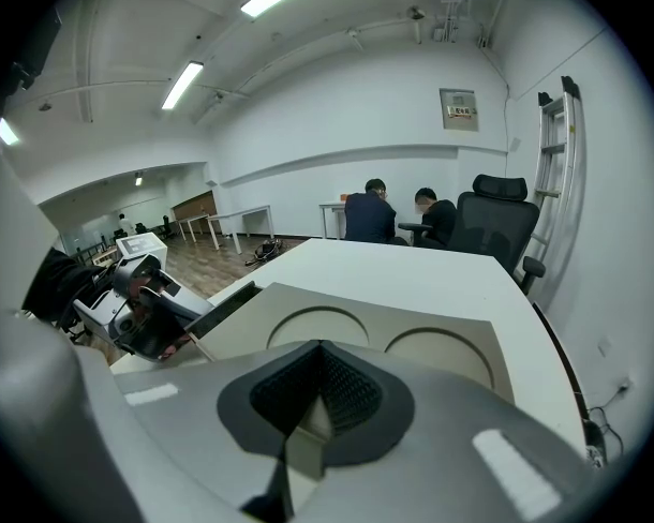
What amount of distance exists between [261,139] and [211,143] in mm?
1966

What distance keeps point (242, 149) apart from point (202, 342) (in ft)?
13.175

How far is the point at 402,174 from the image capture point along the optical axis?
1.959 meters

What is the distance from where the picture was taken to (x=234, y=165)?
3.095 m

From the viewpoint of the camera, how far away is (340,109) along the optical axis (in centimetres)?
181.5

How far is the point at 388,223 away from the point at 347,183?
1.481m

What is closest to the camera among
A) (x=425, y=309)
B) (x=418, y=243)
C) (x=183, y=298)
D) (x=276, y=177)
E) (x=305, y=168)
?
(x=183, y=298)

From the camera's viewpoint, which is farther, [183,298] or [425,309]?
[425,309]

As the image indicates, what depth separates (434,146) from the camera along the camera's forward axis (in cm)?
159.8

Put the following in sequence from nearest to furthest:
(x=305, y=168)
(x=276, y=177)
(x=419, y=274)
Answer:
(x=419, y=274), (x=305, y=168), (x=276, y=177)

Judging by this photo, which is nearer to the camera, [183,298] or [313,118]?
[183,298]

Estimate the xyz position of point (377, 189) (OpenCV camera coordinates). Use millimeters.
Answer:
(460, -652, 1353)

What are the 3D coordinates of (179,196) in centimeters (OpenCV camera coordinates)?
(-601.4, -265.3, 493.6)

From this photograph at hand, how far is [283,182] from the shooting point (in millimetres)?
2883

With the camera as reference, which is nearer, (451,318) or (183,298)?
(451,318)

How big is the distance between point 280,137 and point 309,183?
3.300 ft

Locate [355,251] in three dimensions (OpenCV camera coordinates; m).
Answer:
(0.083, -0.030, 0.467)

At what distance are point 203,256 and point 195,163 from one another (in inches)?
97.36

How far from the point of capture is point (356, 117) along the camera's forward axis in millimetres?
1791

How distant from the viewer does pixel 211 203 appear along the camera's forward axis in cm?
406.7

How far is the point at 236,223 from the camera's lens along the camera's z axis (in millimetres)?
4062

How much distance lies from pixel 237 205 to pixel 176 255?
2110 mm

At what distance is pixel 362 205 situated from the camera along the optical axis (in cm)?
124.6
